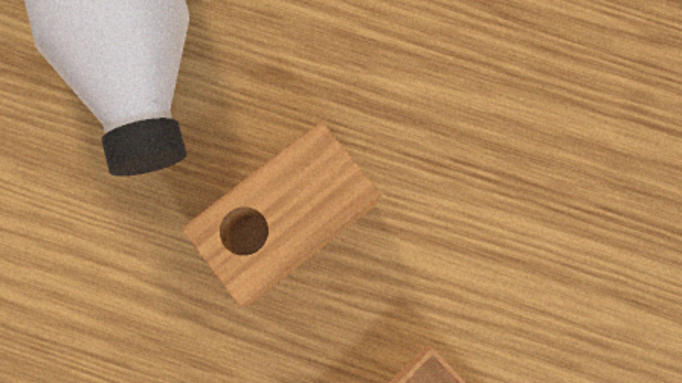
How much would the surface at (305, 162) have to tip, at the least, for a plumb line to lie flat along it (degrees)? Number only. 90
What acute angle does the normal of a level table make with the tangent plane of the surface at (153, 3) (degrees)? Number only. 40
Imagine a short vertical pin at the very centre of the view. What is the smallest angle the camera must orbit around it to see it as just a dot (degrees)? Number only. 8
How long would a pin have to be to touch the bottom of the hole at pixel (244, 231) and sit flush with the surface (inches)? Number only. 1.0
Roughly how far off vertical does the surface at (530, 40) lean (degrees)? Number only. 90
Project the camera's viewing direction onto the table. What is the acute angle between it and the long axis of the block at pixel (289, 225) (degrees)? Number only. 47
